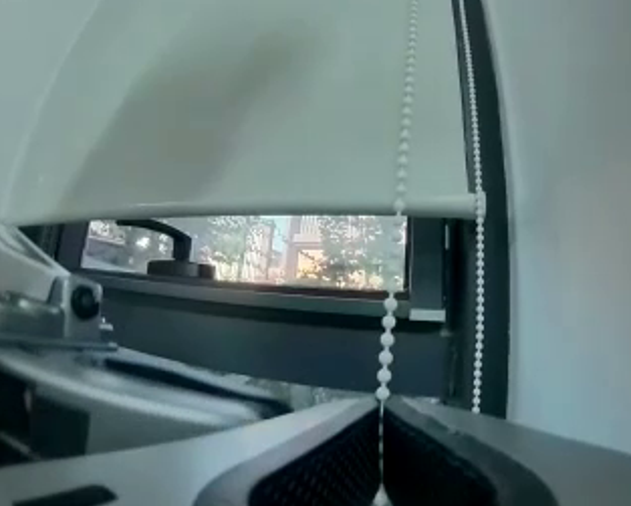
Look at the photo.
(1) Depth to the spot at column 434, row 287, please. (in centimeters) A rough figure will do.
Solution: 25cm.
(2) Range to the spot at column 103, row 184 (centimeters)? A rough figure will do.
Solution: 34cm.
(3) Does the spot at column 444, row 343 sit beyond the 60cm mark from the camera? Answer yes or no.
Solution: No.
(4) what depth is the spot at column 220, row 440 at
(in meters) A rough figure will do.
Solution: 0.07m.
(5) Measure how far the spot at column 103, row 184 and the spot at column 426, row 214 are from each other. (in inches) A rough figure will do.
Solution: 14in.
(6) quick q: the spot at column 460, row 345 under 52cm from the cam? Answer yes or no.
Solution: Yes.
